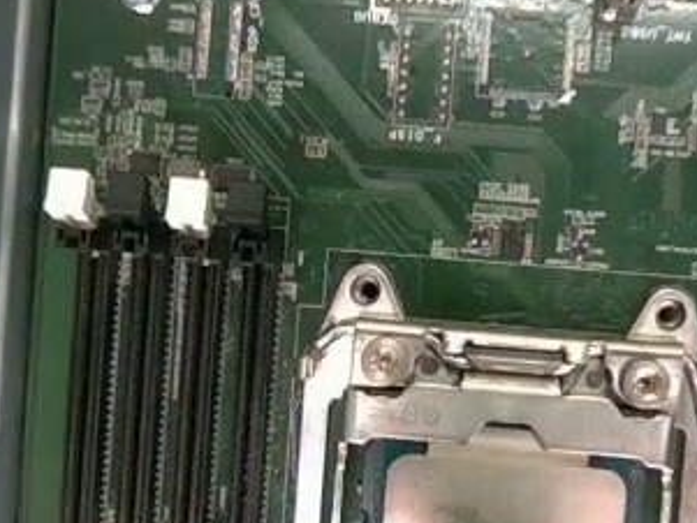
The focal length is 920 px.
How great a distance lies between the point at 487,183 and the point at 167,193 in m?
0.057

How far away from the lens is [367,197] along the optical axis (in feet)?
0.560

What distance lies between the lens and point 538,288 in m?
0.166

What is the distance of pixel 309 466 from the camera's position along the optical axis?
0.169 meters

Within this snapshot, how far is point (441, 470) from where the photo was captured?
16.0 centimetres

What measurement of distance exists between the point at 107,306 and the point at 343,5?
70mm

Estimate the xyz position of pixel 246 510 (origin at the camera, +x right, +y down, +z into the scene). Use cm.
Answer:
(-1.8, 4.6, 17.0)

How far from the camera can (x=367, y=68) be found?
17.1cm

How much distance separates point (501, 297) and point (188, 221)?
57 millimetres

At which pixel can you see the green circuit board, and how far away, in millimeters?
(499,172), 168 millimeters

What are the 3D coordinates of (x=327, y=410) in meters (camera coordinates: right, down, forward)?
(-0.004, 0.027, 0.168)

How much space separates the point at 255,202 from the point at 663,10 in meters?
0.082

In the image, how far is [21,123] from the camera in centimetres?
17.4

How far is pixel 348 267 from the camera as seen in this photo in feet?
0.561

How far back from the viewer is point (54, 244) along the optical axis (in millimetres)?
175
